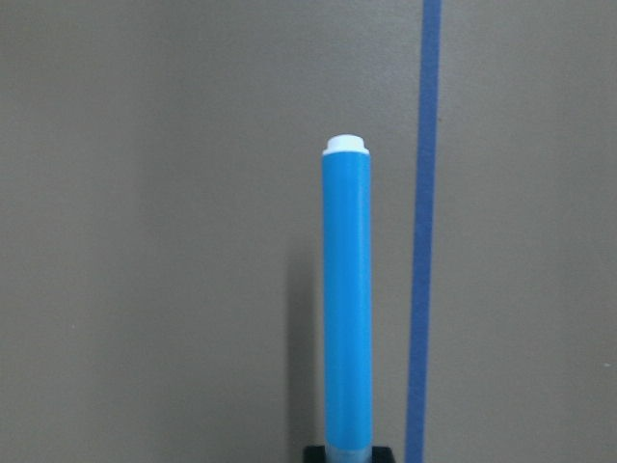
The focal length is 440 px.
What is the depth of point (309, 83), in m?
0.247
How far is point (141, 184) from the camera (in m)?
0.250
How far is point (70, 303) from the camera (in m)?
0.250
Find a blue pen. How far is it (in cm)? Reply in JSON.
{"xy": [345, 161], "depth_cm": 15.6}
